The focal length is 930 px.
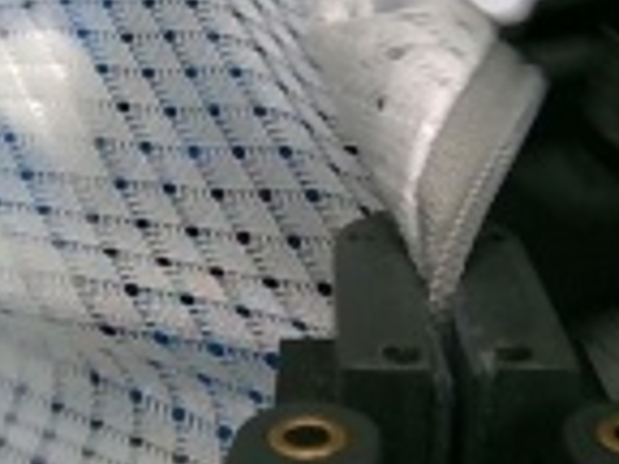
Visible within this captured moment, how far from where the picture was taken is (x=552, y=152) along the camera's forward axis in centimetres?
12.3

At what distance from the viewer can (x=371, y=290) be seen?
9.4 centimetres

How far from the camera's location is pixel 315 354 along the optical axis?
91mm

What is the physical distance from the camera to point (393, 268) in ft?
0.32

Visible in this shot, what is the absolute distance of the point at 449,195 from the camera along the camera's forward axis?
10.4cm

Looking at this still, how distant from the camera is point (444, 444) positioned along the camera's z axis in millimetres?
82

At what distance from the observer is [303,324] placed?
0.458 ft
